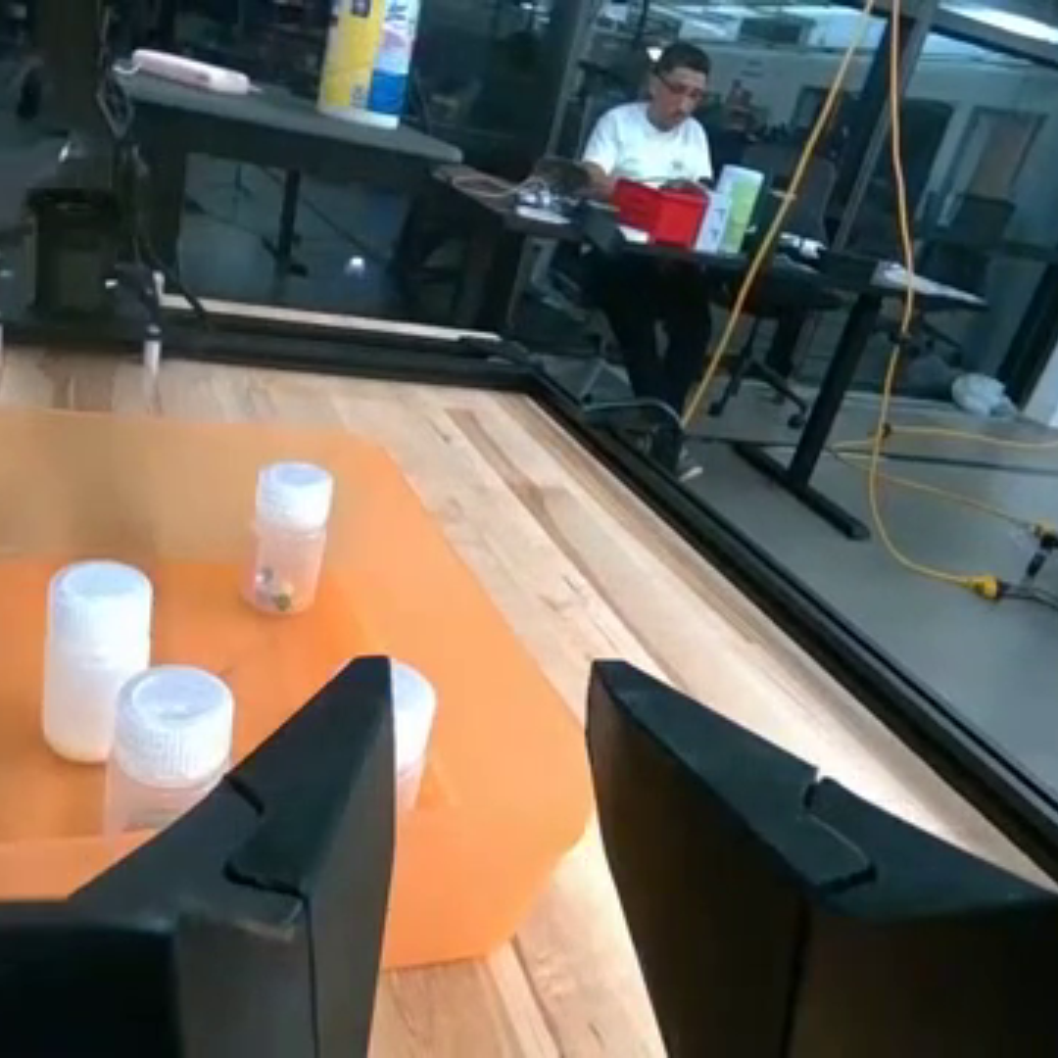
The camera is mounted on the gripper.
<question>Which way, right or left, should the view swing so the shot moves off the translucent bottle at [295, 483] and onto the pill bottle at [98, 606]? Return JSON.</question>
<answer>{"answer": "left"}</answer>
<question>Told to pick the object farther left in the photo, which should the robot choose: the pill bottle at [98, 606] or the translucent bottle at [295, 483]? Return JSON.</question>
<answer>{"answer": "the pill bottle"}</answer>
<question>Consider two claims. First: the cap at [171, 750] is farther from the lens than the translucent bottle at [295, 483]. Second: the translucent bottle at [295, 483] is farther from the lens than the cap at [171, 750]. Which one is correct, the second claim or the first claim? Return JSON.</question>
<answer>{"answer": "the second claim"}</answer>
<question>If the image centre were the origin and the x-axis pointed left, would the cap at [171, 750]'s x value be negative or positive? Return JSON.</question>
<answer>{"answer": "positive"}</answer>
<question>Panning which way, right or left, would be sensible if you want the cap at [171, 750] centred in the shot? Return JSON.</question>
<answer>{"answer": "left"}</answer>
